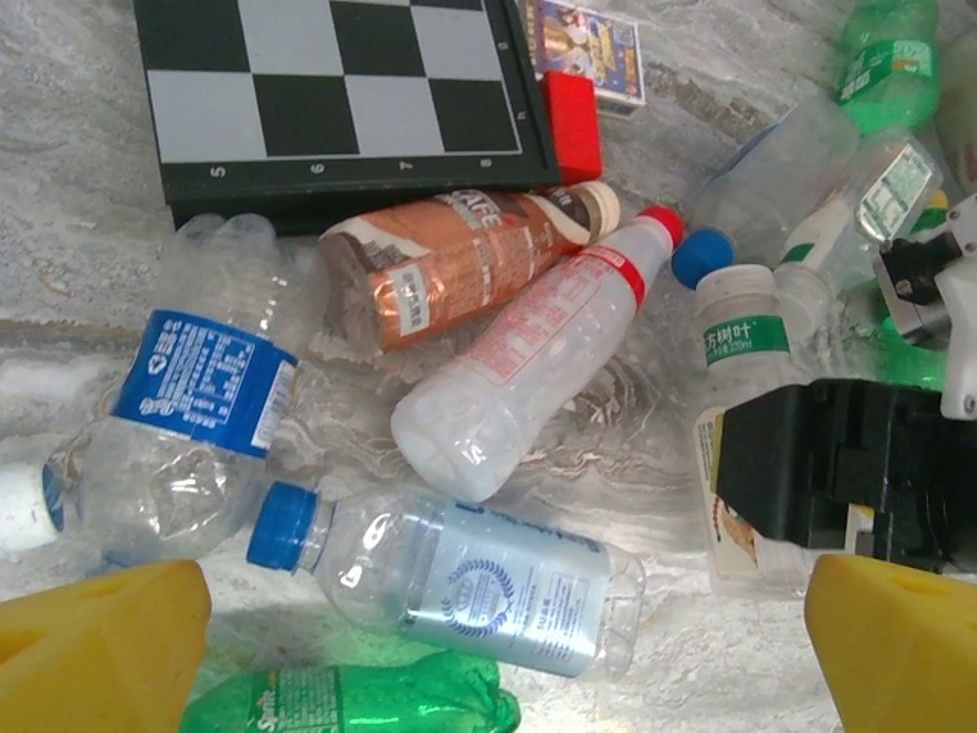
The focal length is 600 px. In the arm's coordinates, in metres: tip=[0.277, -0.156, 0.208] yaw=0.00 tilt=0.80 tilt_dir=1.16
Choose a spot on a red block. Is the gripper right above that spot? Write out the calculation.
Red block: at (568, 92)
Where the gripper would land: (358, 559)
Error right in the image: about 0.101 m
Error up in the image: about 0.245 m
Image right, in the arm's axes = (cos(yaw), sin(yaw)) = (cos(0.00), sin(0.00)) = (1.000, 0.000)
Image up, in the arm's axes = (-sin(yaw), cos(yaw)) = (0.000, 1.000)
Move = error right * image right + error up * image up = 0.101 * (1.000, 0.000) + 0.245 * (0.000, 1.000) = (0.101, 0.245) m
New position = tip + move = (0.277, -0.156) + (0.101, 0.245) = (0.378, 0.089) m
Distance to move = sqrt(0.101^2 + 0.245^2) = 0.265 m
Lined up (within 0.02 m)? 0.265 >= 0.02, so no
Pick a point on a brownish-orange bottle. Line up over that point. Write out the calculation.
Brownish-orange bottle: at (422, 266)
Where the gripper would land: (358, 559)
Error right in the image: about 0.016 m
Error up in the image: about 0.114 m
Image right, in the arm's axes = (cos(yaw), sin(yaw)) = (cos(0.00), sin(0.00)) = (1.000, 0.000)
Image up, in the arm's axes = (-sin(yaw), cos(yaw)) = (0.000, 1.000)
Move = error right * image right + error up * image up = 0.016 * (1.000, 0.000) + 0.114 * (0.000, 1.000) = (0.016, 0.114) m
New position = tip + move = (0.277, -0.156) + (0.016, 0.114) = (0.293, -0.042) m
Distance to move = sqrt(0.016^2 + 0.114^2) = 0.115 m
Lined up already (within 0.02 m)? 0.115 >= 0.02, so no
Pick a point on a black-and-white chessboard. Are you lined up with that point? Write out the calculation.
Black-and-white chessboard: at (307, 113)
Where the gripper would land: (358, 559)
Error right in the image: about -0.034 m
Error up in the image: about 0.186 m
Image right, in the arm's axes = (cos(yaw), sin(yaw)) = (cos(0.00), sin(0.00)) = (1.000, 0.000)
Image up, in the arm's axes = (-sin(yaw), cos(yaw)) = (0.000, 1.000)
Move = error right * image right + error up * image up = -0.034 * (1.000, 0.000) + 0.186 * (0.000, 1.000) = (-0.034, 0.186) m
New position = tip + move = (0.277, -0.156) + (-0.034, 0.186) = (0.243, 0.030) m
Distance to move = sqrt((-0.034)^2 + 0.186^2) = 0.189 m
Lined up (within 0.02 m)? 0.189 >= 0.02, so no
